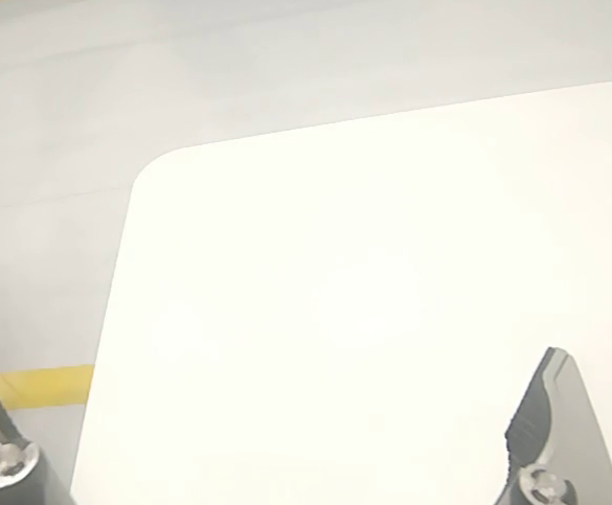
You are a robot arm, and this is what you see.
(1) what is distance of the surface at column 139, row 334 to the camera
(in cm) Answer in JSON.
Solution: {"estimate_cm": 39.5}
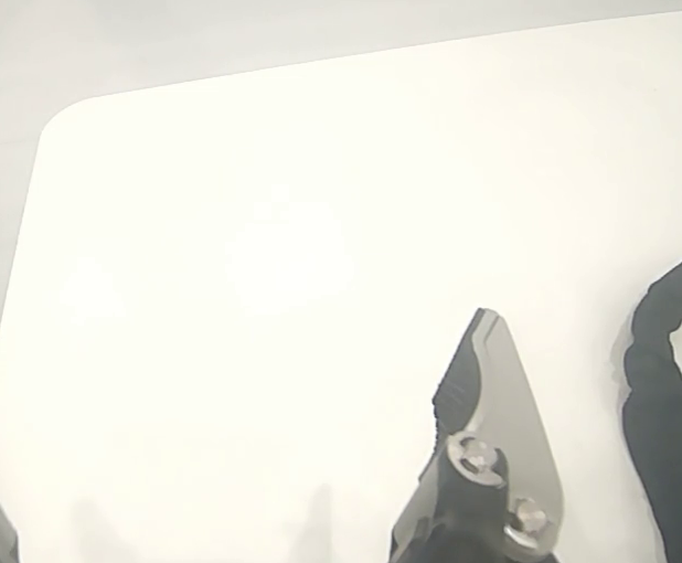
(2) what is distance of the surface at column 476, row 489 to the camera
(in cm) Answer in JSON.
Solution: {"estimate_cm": 8.7}
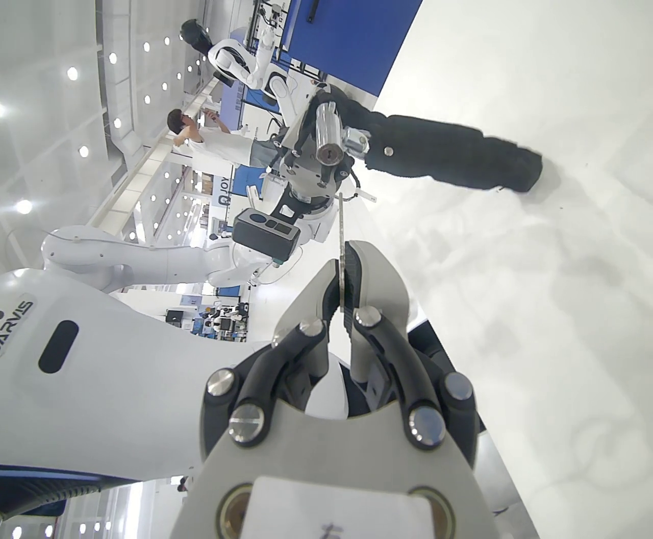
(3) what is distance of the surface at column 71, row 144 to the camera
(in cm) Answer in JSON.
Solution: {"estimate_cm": 352.5}
